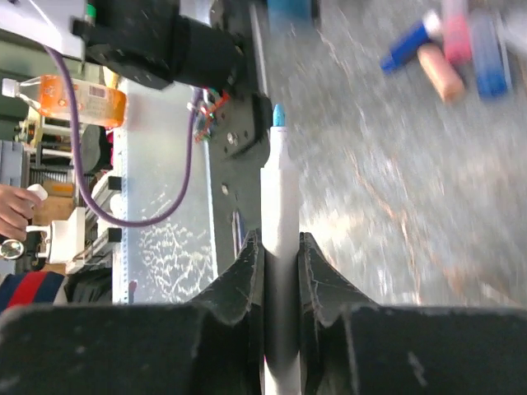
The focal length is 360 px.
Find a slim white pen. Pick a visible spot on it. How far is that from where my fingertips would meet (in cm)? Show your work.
Where the fingertips would meet: at (285, 238), depth ≈ 15.0 cm
Slim white pen: at (279, 173), depth ≈ 11.4 cm
Ahead = object depth - fingertip depth = 11.4 - 15.0 = -3.6 cm
Right of the fingertips ≈ -0.1 cm
Down from the fingertips ≈ -2.5 cm
Distance = √(ahead² + right² + down²) = √((-3.6)² + (-0.1)² + (-2.5)²) = 4.4 cm
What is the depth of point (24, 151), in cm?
310.1
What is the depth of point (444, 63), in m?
0.19
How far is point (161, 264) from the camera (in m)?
0.52
